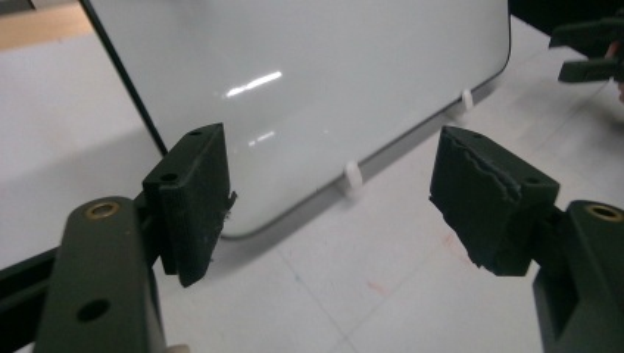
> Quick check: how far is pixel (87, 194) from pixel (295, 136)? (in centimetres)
My estimate is 16.3 cm.
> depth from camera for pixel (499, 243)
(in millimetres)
I'd say 81 mm.
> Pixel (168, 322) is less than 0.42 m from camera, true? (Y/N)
Y
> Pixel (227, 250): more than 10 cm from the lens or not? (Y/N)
Y
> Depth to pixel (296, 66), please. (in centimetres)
Around 21.0 cm.
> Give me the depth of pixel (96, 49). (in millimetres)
Somewhere near 327 mm.
